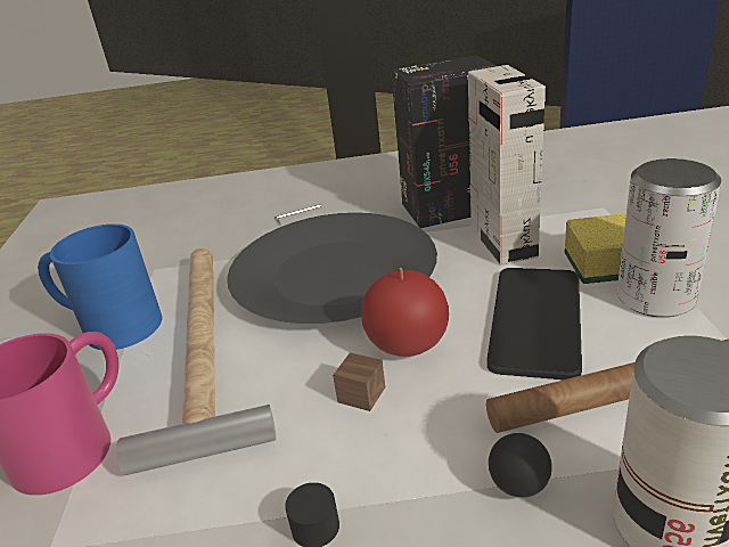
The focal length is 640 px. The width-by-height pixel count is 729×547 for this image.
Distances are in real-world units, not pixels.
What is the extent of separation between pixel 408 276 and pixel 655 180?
0.684ft

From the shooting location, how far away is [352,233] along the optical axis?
0.727m

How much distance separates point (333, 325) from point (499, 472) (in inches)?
9.40

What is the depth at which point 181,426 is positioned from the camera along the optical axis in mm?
465

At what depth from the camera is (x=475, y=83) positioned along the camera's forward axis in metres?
0.614

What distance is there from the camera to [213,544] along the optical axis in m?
0.410

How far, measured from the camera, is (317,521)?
387 millimetres

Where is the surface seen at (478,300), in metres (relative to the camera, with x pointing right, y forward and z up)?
(0.108, 0.604, -0.025)

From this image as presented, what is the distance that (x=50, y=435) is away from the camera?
439mm

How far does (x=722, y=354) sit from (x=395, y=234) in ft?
1.357

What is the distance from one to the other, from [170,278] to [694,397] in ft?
1.782

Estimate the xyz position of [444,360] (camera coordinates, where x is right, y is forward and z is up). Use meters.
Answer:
(0.067, 0.536, -0.073)

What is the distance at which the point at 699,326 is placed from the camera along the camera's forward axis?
53.8cm

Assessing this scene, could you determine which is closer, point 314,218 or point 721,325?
point 721,325

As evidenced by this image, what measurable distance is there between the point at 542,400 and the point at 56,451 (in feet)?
1.122

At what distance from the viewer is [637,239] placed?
529mm

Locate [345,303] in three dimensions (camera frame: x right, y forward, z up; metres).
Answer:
(-0.018, 0.614, -0.029)

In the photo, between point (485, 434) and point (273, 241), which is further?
point (273, 241)

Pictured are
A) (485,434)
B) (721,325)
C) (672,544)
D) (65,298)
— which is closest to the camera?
(672,544)

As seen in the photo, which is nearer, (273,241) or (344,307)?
(344,307)

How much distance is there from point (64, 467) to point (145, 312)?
0.587 ft

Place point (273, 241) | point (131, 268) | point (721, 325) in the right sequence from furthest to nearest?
1. point (273, 241)
2. point (131, 268)
3. point (721, 325)

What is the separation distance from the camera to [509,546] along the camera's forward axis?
386 millimetres
